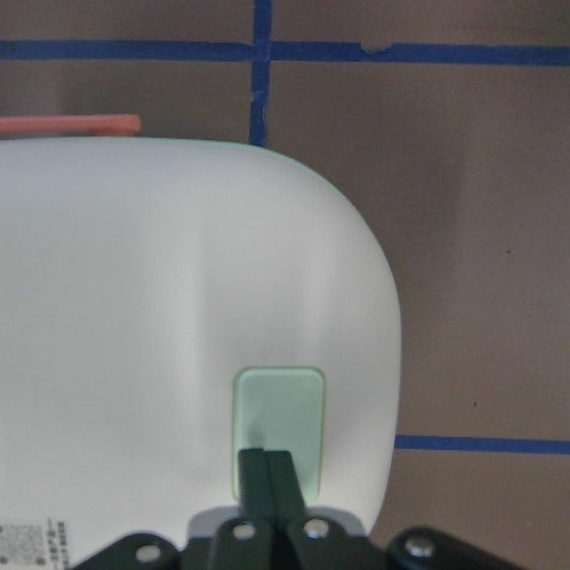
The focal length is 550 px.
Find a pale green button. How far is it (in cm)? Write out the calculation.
Position in the image: (277, 400)
Edges: (233, 431), (321, 435)
Size in the image = √((321 - 233)² + (435 - 431)²) = 88 px
Actual size ≈ 2.5 cm
Depth = focal length · actual size / size in the image = 550 · 2.5 / 88 = 15.6 cm
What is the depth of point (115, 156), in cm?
15.5
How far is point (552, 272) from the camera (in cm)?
32.9
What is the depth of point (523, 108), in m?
0.306
